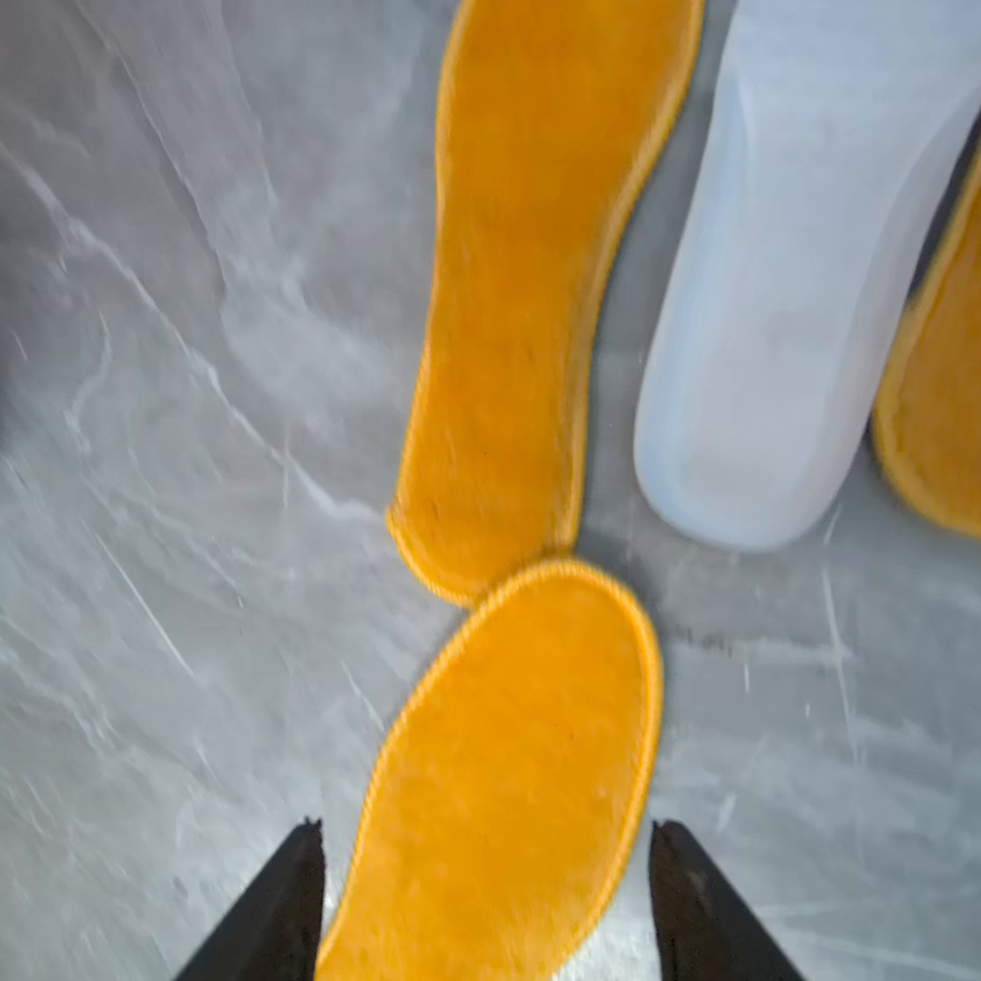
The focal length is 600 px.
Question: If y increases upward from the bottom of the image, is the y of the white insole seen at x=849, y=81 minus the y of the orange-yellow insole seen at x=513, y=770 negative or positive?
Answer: Positive.

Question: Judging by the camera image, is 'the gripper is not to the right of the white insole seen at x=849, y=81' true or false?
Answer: True.

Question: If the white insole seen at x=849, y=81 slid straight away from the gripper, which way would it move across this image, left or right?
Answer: Right.

